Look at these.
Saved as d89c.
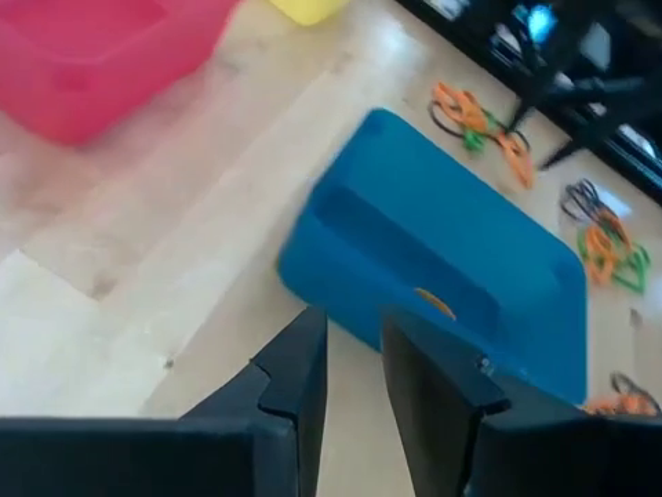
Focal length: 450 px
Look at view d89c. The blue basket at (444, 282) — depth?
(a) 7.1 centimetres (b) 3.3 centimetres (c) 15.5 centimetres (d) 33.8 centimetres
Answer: d
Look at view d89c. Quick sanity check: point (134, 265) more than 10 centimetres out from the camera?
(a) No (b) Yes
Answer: b
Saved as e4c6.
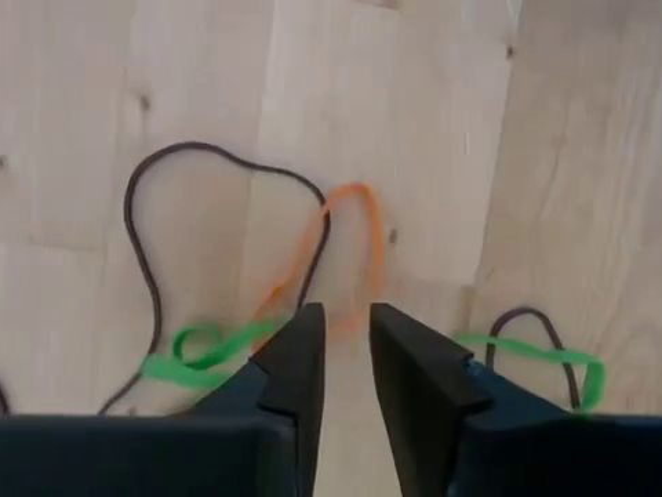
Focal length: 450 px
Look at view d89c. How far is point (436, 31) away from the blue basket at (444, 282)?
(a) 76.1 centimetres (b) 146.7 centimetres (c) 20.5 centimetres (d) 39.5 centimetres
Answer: d
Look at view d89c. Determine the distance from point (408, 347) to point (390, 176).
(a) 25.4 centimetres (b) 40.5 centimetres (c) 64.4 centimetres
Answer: a
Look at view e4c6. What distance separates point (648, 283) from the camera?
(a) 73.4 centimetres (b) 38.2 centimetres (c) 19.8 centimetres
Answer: c
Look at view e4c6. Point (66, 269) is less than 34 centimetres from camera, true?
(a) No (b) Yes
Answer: b
